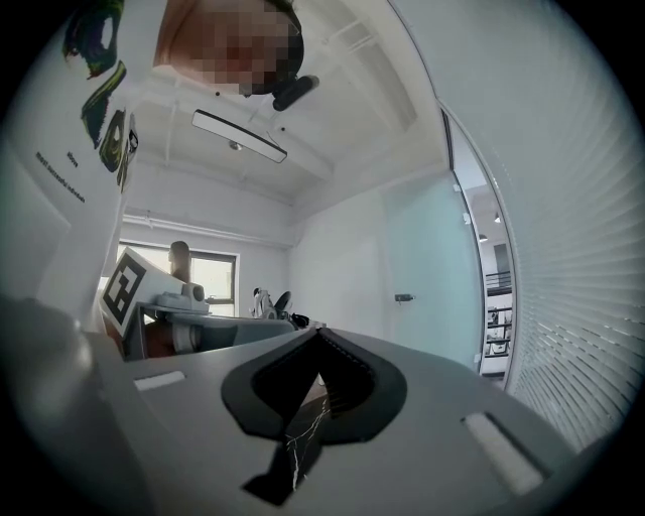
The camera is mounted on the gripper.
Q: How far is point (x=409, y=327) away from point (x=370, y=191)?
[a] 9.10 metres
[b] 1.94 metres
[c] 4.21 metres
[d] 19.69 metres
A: [b]
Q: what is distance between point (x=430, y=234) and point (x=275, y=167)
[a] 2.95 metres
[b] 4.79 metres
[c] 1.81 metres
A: [a]
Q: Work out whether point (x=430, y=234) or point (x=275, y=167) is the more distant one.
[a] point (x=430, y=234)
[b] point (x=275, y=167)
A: [b]
